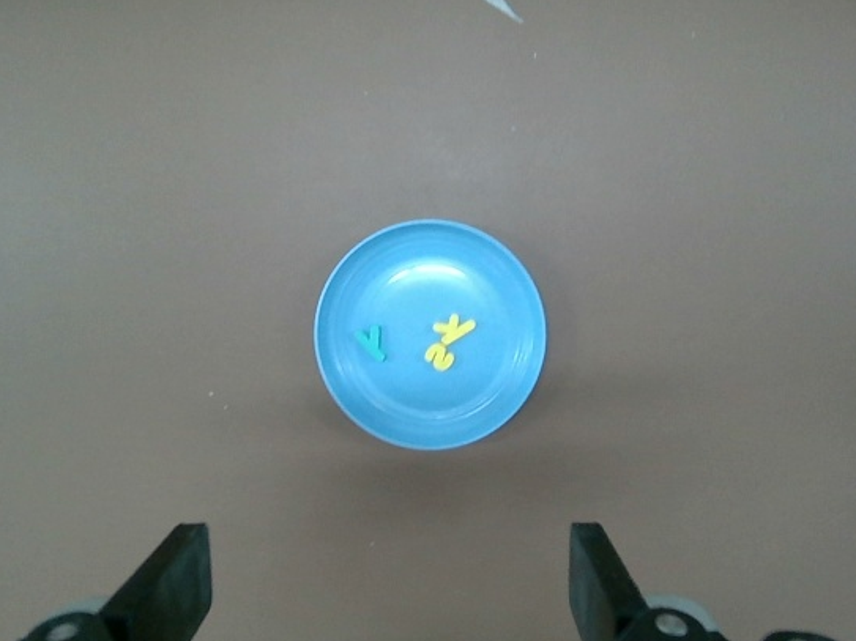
<question>Vertical offset of the blue plate located at (x=431, y=314) w.r.t. gripper axis, tool frame.</question>
<answer>The tool-frame vertical offset from the gripper line to the blue plate located at (x=431, y=314) comes out to 0.022 m up.</answer>
<question>Along the viewing direction, how far away is the blue plate located at (x=431, y=314)?</question>
<answer>The estimated depth of the blue plate located at (x=431, y=314) from the camera is 0.539 m.</answer>
<question>Sideways adjustment for the blue plate located at (x=431, y=314)?</question>
<answer>The side-to-side move that centers the gripper on the blue plate located at (x=431, y=314) is 0.010 m to the right.</answer>
